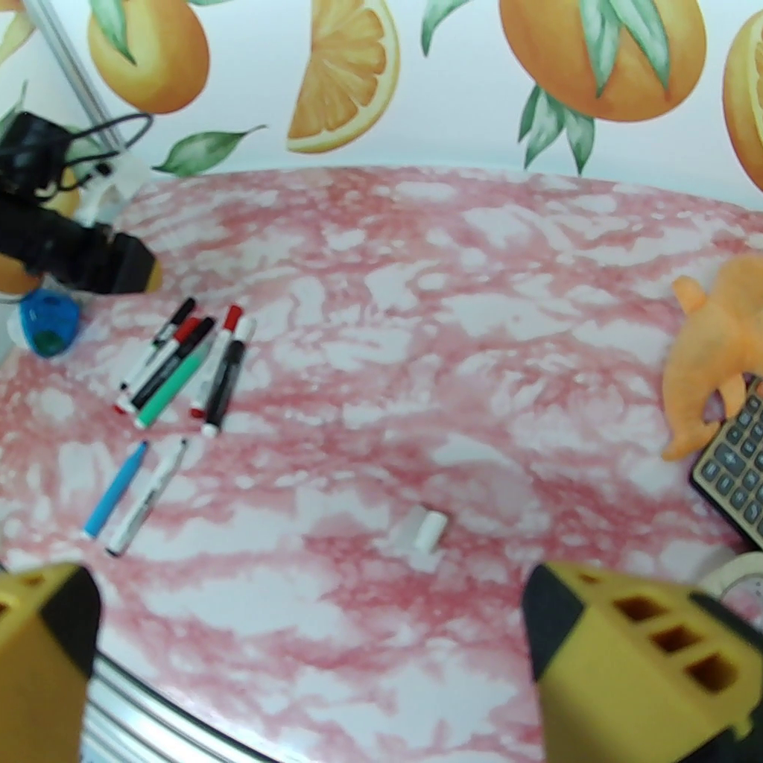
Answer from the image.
- From the camera's view, which side of the slim white pen at [147, 497] should I push, right or left, to slide it toward the orange soft toy at [728, 328]?
(A) left
(B) right
- A
- For the slim blue pen at [115, 492] and the orange soft toy at [728, 328] to be equally far from the camera by moving only the slim blue pen at [115, 492], should the slim blue pen at [115, 492] go toward the camera or away from the camera?
(A) toward the camera
(B) away from the camera
- A
- To make the orange soft toy at [728, 328]'s bounding box enclose the stubby white plastic cap at [431, 530] as well, do you extend it on the right or left side?
(A) left
(B) right
- A
- If the image is covered over from the top downward, is the slim white pen at [147, 497] hidden before the orange soft toy at [728, 328]?
(A) no
(B) yes
- A
- If the slim white pen at [147, 497] tows the stubby white plastic cap at [431, 530] behind it, which way is the pair heading in the image, left or right?
(A) left
(B) right
- A
- Which of the image's two halves, left or right, should you print if you want the slim blue pen at [115, 492] out of the print?
(A) right
(B) left
- A
